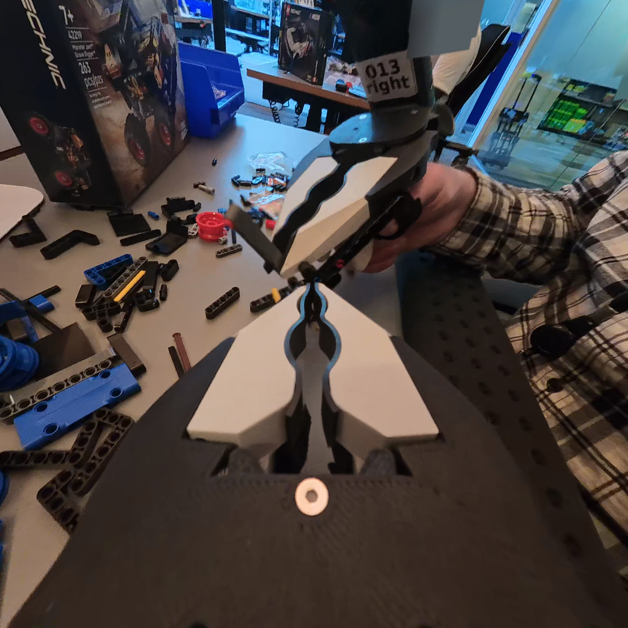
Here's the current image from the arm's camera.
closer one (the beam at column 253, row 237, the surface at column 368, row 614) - the surface at column 368, row 614
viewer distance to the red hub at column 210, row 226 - 10.8 in
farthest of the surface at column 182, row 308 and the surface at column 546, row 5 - the surface at column 546, row 5
